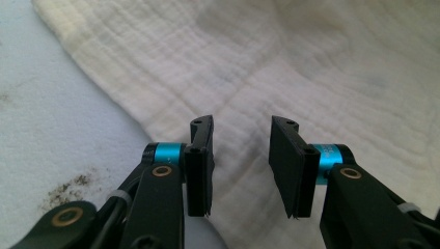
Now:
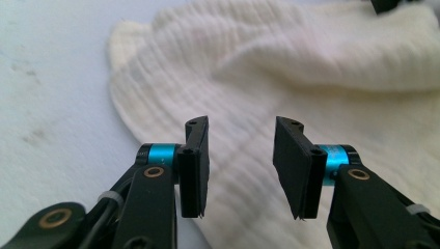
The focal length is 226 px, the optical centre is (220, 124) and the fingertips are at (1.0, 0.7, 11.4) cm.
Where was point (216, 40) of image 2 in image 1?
out of view
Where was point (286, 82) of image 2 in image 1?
[278, 23]
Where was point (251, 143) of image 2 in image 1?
[237, 94]
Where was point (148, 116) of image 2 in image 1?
[123, 74]
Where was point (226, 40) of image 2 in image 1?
out of view
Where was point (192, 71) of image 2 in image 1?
[168, 21]
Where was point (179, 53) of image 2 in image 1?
[146, 8]
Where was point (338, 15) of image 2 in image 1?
out of view
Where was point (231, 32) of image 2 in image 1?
out of view
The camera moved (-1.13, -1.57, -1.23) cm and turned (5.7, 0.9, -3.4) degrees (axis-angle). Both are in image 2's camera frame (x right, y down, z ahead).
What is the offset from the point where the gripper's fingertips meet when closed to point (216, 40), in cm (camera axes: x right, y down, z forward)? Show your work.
In image 1: out of view, so can't triangulate
Depth ≈ 17.5 cm
Right of the camera = (x - centre x) · depth / focal length = (216 - 220) · 17.5 / 226 = -0.3 cm
Down from the camera = (y - centre y) · depth / focal length = (40 - 124) · 17.5 / 226 = -6.5 cm
Offset = (right, down, depth) - fingertips = (-0.3, -6.5, 17.5) - (1.0, 0.7, 11.4) = (-1.3, -7.2, 6.1) cm
If I closed now, would that point be between the fingertips? no
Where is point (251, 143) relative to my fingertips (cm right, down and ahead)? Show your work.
In image 1: (237, 94)
Lens distortion: small
With the camera's turn undone = (237, 94) rotated by (-5.7, -0.9, 3.4) degrees = (234, 118)
Shift in y = 118 - 143 = -25 px
Pixels from centre = 118 - 124 = -6 px
Depth = (focal length · move down - pixels from centre · move ahead) / shift = (226 · (-1.57) - (-6) · (-1.23)) / (-25) = (-354.82 - 7.38) / (-25) = -362.2 / (-25) = 14.5 cm
Right of the camera = (x - centre x) · depth / focal length = (251 - 220) · 14.5 / 226 = 2.0 cm
Down from the camera = (y - centre y) · depth / focal length = (143 - 124) · 14.5 / 226 = 1.2 cm
Offset = (right, down, depth) - fingertips = (2.0, 1.2, 14.5) - (1.0, 0.7, 11.4) = (1.0, 0.5, 3.1) cm
If I closed now, would that point be between the fingertips? no
